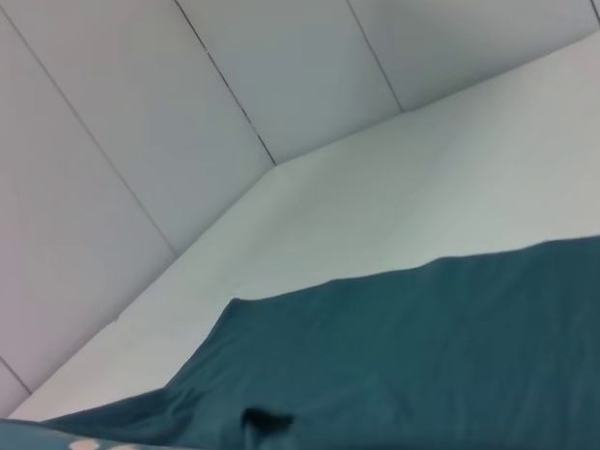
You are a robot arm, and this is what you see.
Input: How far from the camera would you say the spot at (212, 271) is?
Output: The depth is 101.6 centimeters.
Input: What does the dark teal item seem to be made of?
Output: Soft woven or knit fabric
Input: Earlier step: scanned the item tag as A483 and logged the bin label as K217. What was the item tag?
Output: The item tag was A483.
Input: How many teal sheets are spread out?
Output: There is one large teal sheet in view.
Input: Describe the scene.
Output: A piece of dark teal fabric lies spread on a plain white surface. Behind it are pale panels with thin dark seams. A bit of light blue material with pale spots shows at the bottom left corner.
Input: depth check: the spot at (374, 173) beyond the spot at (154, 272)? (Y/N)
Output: N
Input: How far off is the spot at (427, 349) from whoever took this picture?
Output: It's roughly 48.0 centimeters from the lens.
